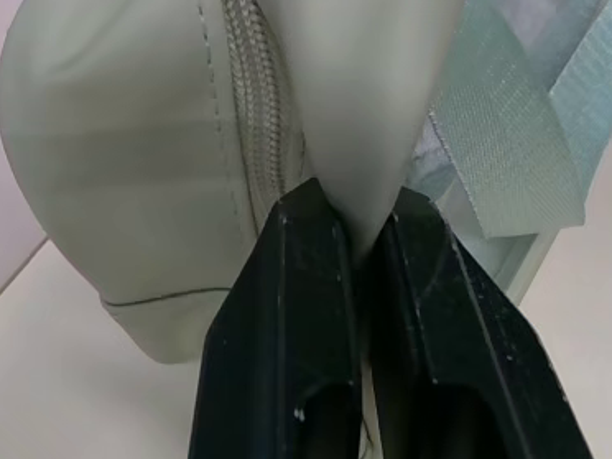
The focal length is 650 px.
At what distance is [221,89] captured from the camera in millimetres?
97

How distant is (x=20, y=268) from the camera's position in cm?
25.6

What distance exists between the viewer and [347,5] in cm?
7.8

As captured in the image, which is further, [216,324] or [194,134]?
[194,134]

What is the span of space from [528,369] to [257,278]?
2.8cm

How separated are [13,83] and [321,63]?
0.050 meters

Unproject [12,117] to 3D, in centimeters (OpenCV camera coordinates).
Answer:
(-4.6, -1.7, 9.8)

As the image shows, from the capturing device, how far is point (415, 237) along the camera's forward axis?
74 millimetres

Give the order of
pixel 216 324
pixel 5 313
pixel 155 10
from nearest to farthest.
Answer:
pixel 216 324 → pixel 155 10 → pixel 5 313

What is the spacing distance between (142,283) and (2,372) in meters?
0.134

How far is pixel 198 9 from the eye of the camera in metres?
0.090

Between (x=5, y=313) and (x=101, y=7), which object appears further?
(x=5, y=313)

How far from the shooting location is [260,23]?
0.090 m

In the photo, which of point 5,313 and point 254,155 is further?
point 5,313

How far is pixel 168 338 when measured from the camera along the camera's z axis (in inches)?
5.89

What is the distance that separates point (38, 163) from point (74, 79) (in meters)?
0.018

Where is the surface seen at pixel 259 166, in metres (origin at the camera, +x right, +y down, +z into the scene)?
(-0.008, -0.010, 0.106)

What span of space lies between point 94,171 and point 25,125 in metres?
0.013

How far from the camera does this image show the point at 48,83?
94mm

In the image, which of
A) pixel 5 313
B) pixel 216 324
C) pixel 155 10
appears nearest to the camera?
pixel 216 324

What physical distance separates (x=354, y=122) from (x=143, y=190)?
0.159 feet

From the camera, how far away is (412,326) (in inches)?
2.57

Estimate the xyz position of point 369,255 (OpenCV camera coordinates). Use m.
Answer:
(0.008, 0.003, 0.081)
